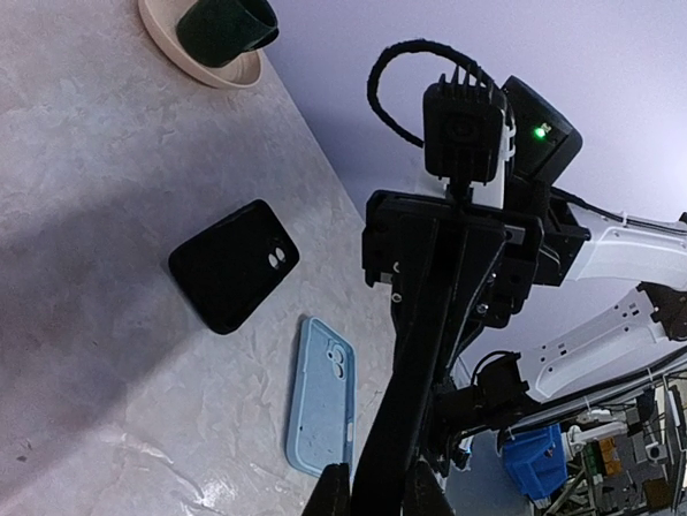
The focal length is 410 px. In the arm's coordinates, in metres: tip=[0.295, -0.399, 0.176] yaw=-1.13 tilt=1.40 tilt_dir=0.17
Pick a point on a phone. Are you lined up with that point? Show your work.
Phone: at (397, 415)
Where the gripper would land if lowered vertically: (103, 503)
Error right in the picture ≈ -0.004 m
Error up in the picture ≈ 0.015 m
Picture right, in the arm's axes = (cos(yaw), sin(yaw)) = (cos(-1.13), sin(-1.13)) = (0.427, -0.904)
Picture up, in the arm's axes = (-sin(yaw), cos(yaw)) = (0.904, 0.427)
Move = error right × picture right + error up × picture up = -0.004 × (0.427, -0.904) + 0.015 × (0.904, 0.427) = (0.012, 0.010) m
New position = tip + move = (0.295, -0.399) + (0.012, 0.010) = (0.307, -0.389) m
Length of the move = √(0.012² + 0.010²) = 0.016 m
Lined up (within 0.02 m)? 0.016 < 0.02, so yes
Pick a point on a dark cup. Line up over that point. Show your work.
Dark cup: at (206, 39)
Where the gripper would land if lowered vertically: (103, 503)
Error right in the picture ≈ -0.121 m (measured in the arm's xy plane; from this camera angle, the point appears right of the landing spot)
Error up in the picture ≈ 0.403 m
Picture right, in the arm's axes = (cos(yaw), sin(yaw)) = (cos(-1.13), sin(-1.13)) = (0.427, -0.904)
Picture up, in the arm's axes = (-sin(yaw), cos(yaw)) = (0.904, 0.427)
Move = error right × picture right + error up × picture up = -0.121 × (0.427, -0.904) + 0.403 × (0.904, 0.427) = (0.313, 0.281) m
New position = tip + move = (0.295, -0.399) + (0.313, 0.281) = (0.608, -0.118) m
Length of the move = √(0.313² + 0.281²) = 0.421 m
Lined up before the move (within 0.02 m)? 0.421 ≥ 0.02, so no
